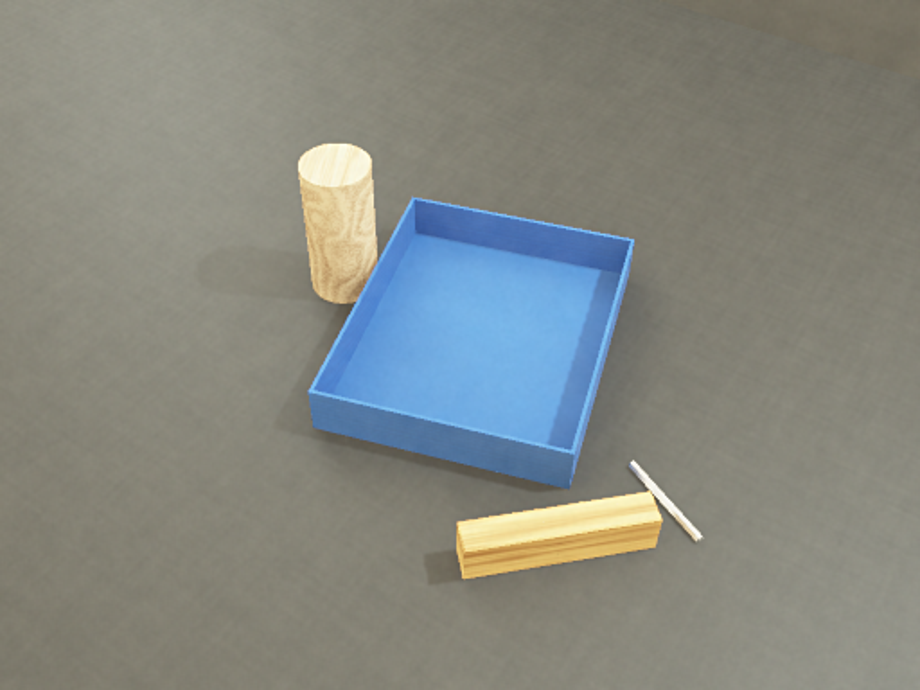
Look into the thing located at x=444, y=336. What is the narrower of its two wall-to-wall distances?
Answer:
13.7 centimetres
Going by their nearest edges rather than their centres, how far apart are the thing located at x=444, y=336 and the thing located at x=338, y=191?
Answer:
0.5 centimetres
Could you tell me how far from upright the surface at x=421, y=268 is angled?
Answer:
90°
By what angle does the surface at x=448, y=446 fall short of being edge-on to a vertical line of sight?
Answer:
0°
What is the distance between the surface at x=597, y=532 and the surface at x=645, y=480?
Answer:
5.7 centimetres
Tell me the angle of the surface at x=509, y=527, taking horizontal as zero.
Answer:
0°
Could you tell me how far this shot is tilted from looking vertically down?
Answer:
44°
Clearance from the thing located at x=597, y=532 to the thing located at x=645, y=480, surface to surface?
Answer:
1.3 centimetres
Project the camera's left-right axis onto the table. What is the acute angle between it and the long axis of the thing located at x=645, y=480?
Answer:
59°
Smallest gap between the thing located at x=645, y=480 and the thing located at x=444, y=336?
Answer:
2.6 centimetres
